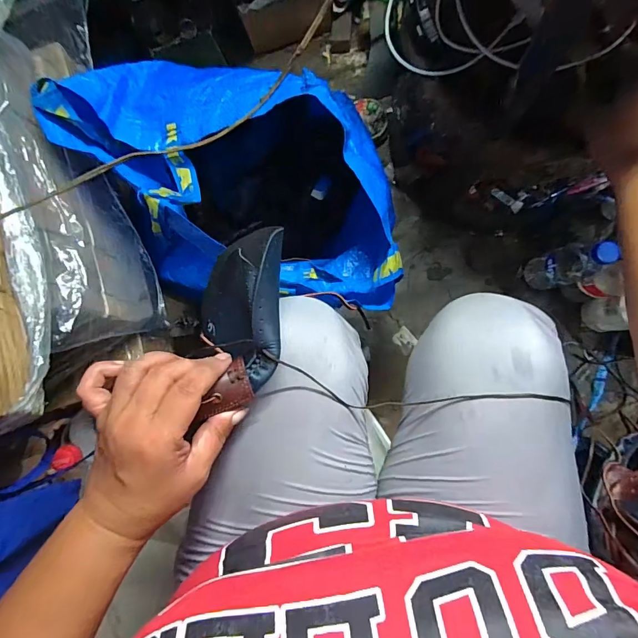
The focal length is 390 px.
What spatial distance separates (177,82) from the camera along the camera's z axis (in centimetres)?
52.8

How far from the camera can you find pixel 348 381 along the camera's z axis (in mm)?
356

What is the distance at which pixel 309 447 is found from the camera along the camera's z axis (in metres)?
0.33

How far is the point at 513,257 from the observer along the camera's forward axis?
0.74m

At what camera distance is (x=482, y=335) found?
345 millimetres

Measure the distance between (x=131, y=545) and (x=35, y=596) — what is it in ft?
0.19

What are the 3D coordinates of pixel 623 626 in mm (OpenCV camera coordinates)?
(120, 121, 155)

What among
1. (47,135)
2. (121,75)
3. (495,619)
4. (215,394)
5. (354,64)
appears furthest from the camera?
(354,64)

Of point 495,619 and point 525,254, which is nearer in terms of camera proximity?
point 495,619

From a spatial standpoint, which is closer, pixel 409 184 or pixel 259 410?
pixel 259 410

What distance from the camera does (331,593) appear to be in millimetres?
187

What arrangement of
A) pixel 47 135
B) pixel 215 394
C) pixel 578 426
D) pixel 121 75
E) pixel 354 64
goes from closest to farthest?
pixel 215 394, pixel 47 135, pixel 121 75, pixel 578 426, pixel 354 64

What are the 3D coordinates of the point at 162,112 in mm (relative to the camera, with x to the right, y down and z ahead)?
(-210, -276, 528)

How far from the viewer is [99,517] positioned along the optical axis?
26.1 cm

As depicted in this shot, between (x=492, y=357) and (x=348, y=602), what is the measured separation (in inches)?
8.96

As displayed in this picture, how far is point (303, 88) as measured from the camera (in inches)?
16.17

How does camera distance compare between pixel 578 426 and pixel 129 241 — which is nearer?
pixel 129 241

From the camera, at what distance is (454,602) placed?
171mm

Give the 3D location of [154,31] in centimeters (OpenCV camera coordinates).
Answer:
(-30.1, -52.5, 72.3)

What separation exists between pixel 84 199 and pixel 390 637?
1.871ft

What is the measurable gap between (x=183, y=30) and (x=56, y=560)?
79.9 centimetres

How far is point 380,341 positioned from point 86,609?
59.2 centimetres

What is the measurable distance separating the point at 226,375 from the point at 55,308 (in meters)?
0.24
